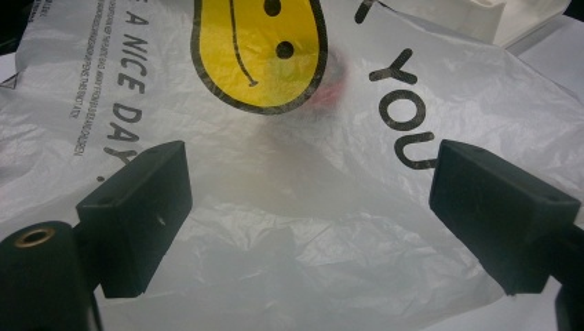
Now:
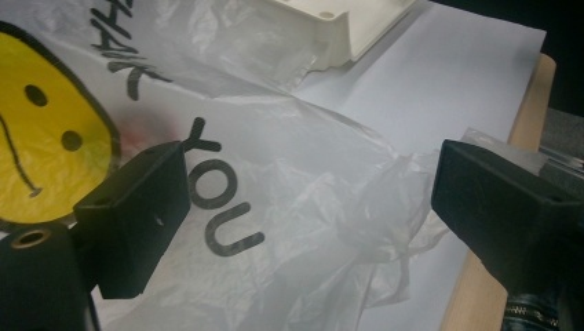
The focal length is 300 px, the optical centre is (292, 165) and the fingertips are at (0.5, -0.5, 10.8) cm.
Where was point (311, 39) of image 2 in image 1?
[459, 23]
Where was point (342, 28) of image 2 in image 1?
[494, 16]
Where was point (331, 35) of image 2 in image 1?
[481, 22]
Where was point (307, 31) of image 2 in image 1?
[459, 15]
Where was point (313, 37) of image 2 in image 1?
[461, 22]
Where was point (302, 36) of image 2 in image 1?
[451, 19]
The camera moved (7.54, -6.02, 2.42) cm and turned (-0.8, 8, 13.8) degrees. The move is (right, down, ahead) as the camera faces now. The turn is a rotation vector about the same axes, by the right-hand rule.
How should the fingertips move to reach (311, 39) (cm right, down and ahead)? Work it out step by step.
In image 1: (459, 23)
Lens distortion: small
With the camera's turn undone = (459, 23) rotated by (0.8, -8, -13.8) degrees = (373, -3)
Disparity in x = 373 − 311 = 62 px
Pixels from centre = 373 − 292 = 81 px
Depth = (focal length × move right − pixels from centre × move ahead) / disparity = (300 × 7.54 − 81 × 2.42) / 62 = (2262 − 196.02) / 62 = 2065.98 / 62 = 33.3 cm
Right of the camera ≈ 2.2 cm
Down from the camera ≈ -14.1 cm
Offset = (right, down, depth) − fingertips = (2.2, -14.1, 33.3) − (0.5, -0.5, 10.8) = (1.7, -13.6, 22.5) cm
Between the fingers? no
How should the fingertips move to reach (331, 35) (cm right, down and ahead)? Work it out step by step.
In image 1: (481, 22)
Lens distortion: small
With the camera's turn undone = (481, 22) rotated by (0.8, -8, -13.8) degrees = (392, -8)
Disparity in x = 392 − 331 = 61 px
Pixels from centre = 392 − 292 = 100 px
Depth = (focal length × move right − pixels from centre × move ahead) / disparity = (300 × 7.54 − 100 × 2.42) / 61 = (2262 − 242) / 61 = 2020 / 61 = 33.1 cm
Right of the camera ≈ 4.3 cm
Down from the camera ≈ -14.5 cm
Offset = (right, down, depth) − fingertips = (4.3, -14.5, 33.1) − (0.5, -0.5, 10.8) = (3.8, -14.0, 22.3) cm
Between the fingers? no
